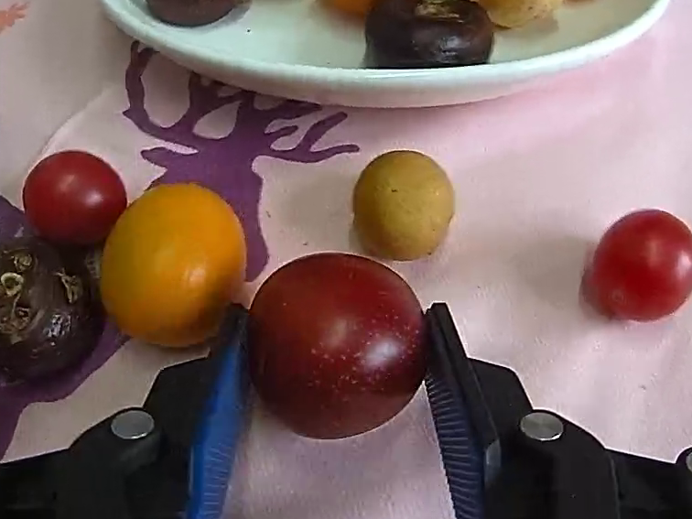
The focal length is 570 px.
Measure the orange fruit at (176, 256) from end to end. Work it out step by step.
Actual span ≈ 4.0 cm
Endpoints: (136, 338), (210, 190)
Span in pixels = sqrt((210 - 136)^2 + (338 - 190)^2) = 165 px
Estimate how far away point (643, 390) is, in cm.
12.1
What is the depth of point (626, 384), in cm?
12.2
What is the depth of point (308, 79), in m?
0.148
